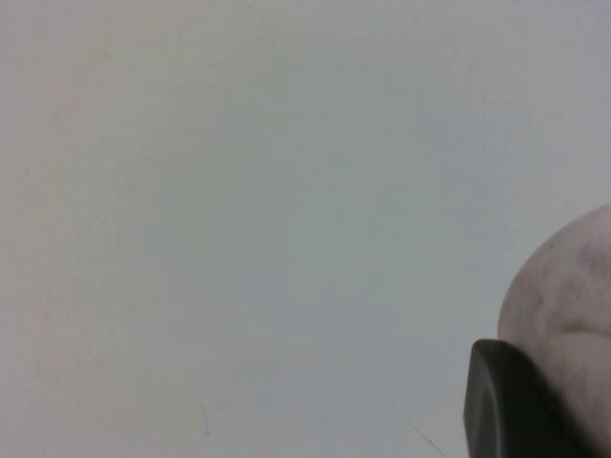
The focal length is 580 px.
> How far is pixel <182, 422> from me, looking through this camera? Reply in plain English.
Its depth is about 33.5 cm.
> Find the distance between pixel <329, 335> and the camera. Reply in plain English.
It's 33.5 cm away.
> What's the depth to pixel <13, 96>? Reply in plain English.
32.4 cm.
